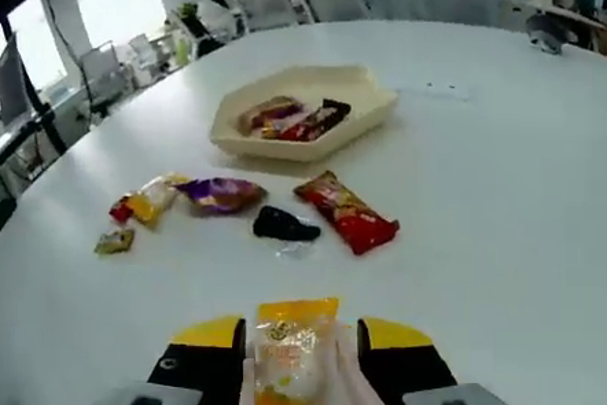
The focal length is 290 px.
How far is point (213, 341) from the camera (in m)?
0.081
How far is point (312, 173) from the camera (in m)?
0.257
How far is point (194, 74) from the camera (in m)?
0.660
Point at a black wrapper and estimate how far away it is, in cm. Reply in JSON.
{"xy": [284, 224], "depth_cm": 20.7}
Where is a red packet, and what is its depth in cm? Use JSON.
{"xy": [346, 212], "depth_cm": 19.7}
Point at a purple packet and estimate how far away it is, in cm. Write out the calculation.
Location: (223, 192)
Opposite edges: (219, 177), (219, 213)
Apparent size = 213 - 177 = 36 px
Physical size ~ 3.0 cm
Depth = focal length * physical size / apparent size = 290 * 3.0 / 36 = 24.2 cm
